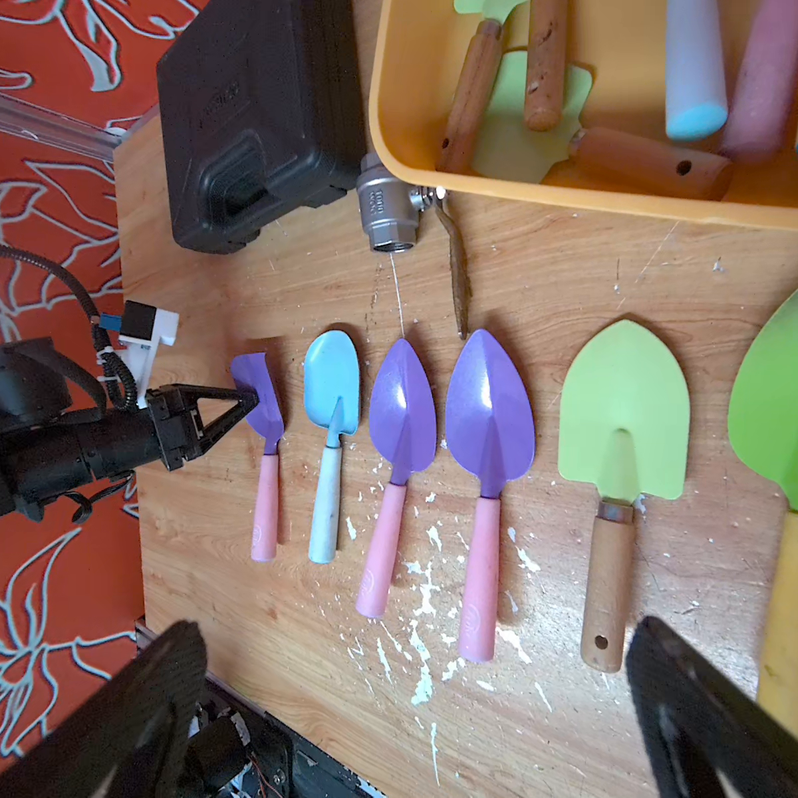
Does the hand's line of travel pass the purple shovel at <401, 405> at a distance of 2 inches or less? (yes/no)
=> No.
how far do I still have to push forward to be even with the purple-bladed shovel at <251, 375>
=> 14.4 inches.
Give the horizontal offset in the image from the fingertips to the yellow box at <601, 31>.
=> 4.2 inches to the right.
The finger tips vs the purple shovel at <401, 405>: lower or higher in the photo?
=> Lower.
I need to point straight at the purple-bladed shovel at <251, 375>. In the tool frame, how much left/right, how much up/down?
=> 7.0 inches to the left, 4.4 inches down.
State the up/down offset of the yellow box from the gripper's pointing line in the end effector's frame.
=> 5.8 inches up.
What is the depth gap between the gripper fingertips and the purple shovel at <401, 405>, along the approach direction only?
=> 10.3 inches.
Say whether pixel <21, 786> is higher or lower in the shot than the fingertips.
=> Lower.
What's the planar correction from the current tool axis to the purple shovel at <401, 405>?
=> 0.6 inches to the left, 3.5 inches down.
